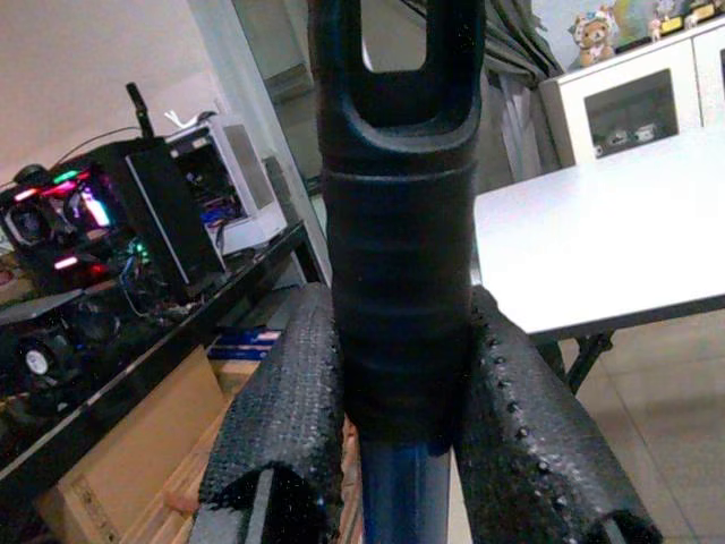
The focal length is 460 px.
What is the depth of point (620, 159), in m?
0.99
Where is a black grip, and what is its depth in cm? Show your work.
Position in the image: (399, 129)
Opposite edges: (327, 221), (471, 221)
Size in pixels = 471 - 327 = 144 px
Actual size ~ 2.2 cm
Distance from the camera = focal length * actual size / size in pixels = 460 * 2.2 / 144 = 7.0 cm
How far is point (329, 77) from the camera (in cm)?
6.3
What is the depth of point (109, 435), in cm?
79.6
